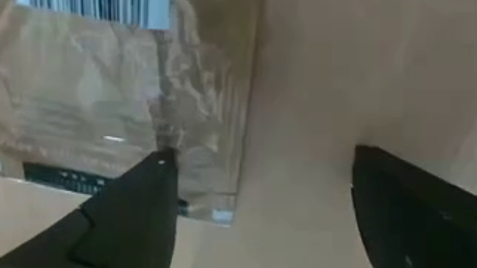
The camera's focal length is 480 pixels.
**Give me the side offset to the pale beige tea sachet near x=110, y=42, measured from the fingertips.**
Looks like 0.032 m to the left.

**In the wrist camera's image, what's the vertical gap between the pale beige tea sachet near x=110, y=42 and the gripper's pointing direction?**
About 0.028 m up.

